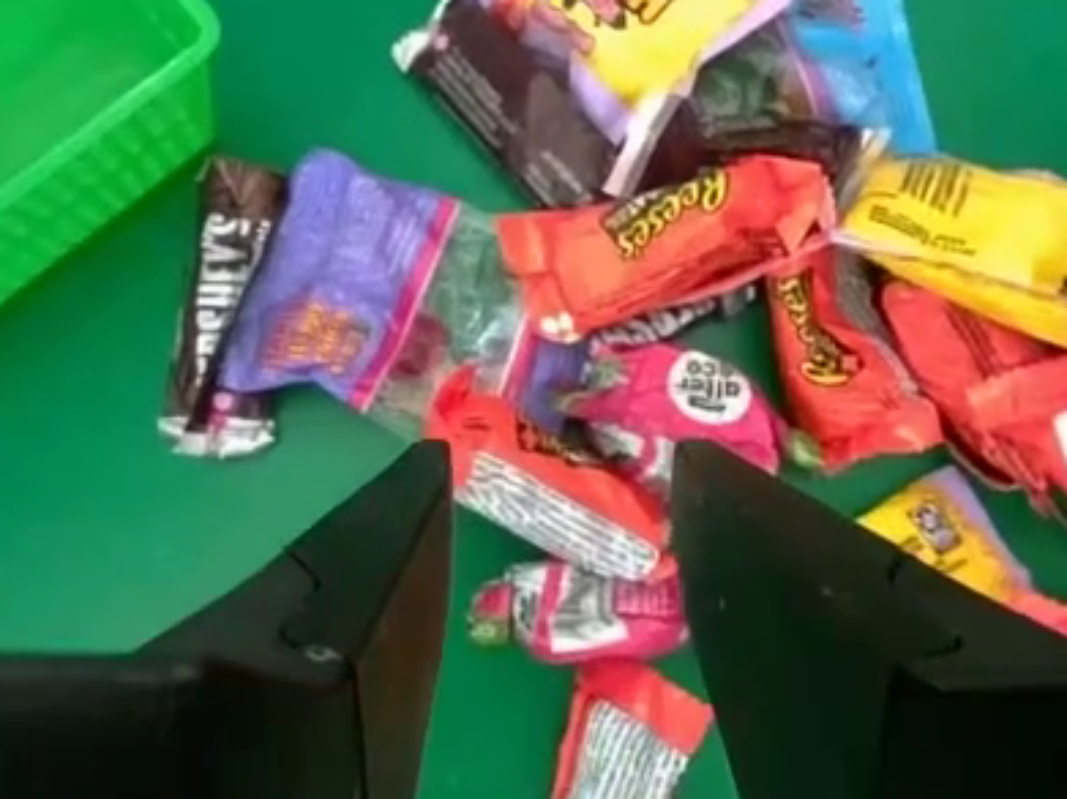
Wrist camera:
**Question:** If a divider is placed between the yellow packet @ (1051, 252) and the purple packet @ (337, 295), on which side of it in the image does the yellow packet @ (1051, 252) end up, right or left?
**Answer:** Right

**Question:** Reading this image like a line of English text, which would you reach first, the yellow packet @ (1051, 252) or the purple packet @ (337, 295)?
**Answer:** The purple packet

